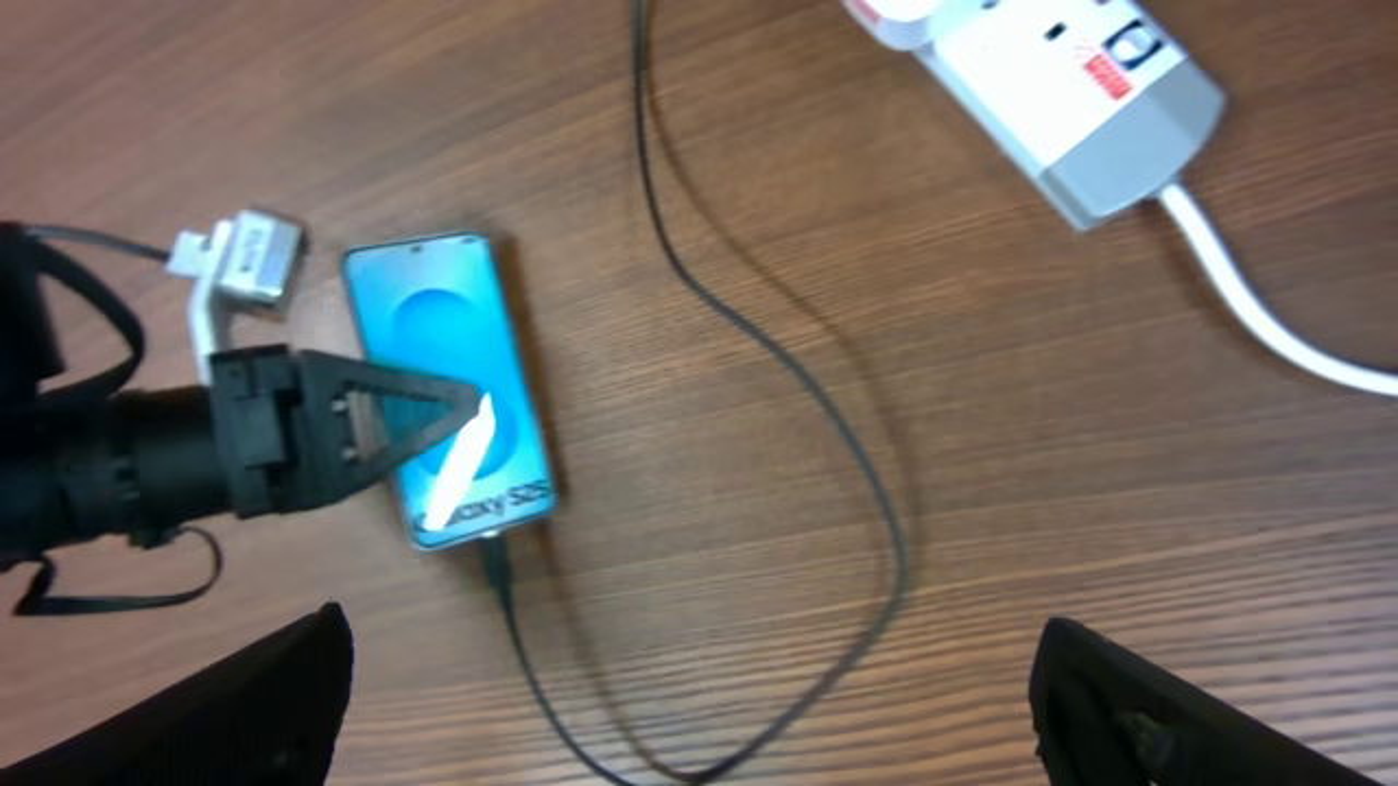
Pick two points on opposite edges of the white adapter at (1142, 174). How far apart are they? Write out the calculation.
Actual size ~ 6.7 cm
Edge pixels: (1093, 226), (1221, 92)
Size in pixels = sqrt((1221 - 1093)**2 + (226 - 92)**2) = 185 px
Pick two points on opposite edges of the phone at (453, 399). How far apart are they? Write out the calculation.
Actual size ~ 14.5 cm
Edge pixels: (415, 239), (487, 536)
Size in pixels = sqrt((487 - 415)**2 + (536 - 239)**2) = 306 px
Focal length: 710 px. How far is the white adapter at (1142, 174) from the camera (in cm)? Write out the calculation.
Distance from the camera = focal length * actual size / size in pixels = 710 * 6.7 / 185 = 25.7 cm
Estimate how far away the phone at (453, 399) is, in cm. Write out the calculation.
Distance from the camera = focal length * actual size / size in pixels = 710 * 14.5 / 306 = 33.6 cm
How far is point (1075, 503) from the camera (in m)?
0.298
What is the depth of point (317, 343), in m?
0.401
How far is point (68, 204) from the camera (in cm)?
45.4
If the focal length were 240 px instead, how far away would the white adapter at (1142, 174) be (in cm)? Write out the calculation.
Distance from the camera = focal length * actual size / size in pixels = 240 * 6.7 / 185 = 8.7 cm
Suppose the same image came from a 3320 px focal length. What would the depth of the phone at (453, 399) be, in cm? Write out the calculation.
Distance from the camera = focal length * actual size / size in pixels = 3320 * 14.5 / 306 = 157.3 cm
